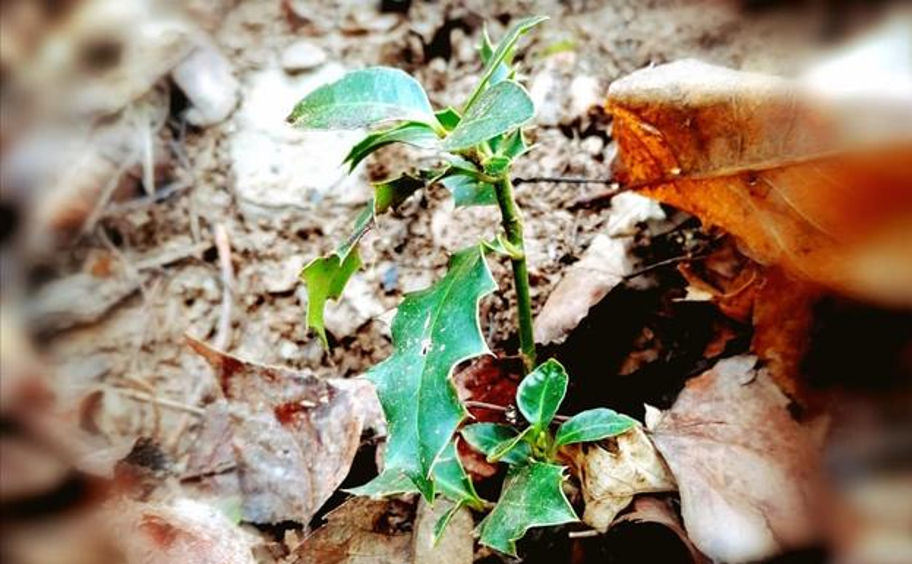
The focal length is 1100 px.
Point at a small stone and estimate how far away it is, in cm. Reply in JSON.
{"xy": [207, 85], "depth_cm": 35.5}
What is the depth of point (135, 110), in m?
0.354
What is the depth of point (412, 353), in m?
0.226
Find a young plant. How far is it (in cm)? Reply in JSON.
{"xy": [456, 295], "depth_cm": 22.8}
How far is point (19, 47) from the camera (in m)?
0.270
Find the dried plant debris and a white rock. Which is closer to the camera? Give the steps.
Dried plant debris: pixel (289, 434), depth ~ 27.9 cm
White rock: pixel (284, 147), depth ~ 34.1 cm
Compare the depths: 27.9 < 34.1
Closer to the camera: dried plant debris
